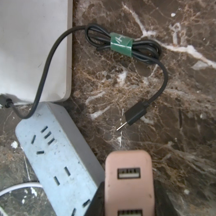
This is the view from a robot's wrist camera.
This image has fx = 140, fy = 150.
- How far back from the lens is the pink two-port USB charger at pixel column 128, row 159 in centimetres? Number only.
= 7.7
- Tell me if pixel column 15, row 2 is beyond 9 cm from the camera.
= yes
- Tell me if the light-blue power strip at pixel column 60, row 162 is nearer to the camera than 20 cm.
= yes
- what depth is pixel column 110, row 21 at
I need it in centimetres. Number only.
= 15.7
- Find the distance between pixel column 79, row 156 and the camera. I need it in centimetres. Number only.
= 12.5
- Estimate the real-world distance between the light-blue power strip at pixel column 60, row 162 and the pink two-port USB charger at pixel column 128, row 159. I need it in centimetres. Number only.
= 7.6
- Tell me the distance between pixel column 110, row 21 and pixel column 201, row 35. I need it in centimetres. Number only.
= 9.5
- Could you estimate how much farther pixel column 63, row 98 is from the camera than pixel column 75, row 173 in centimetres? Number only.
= 3.2
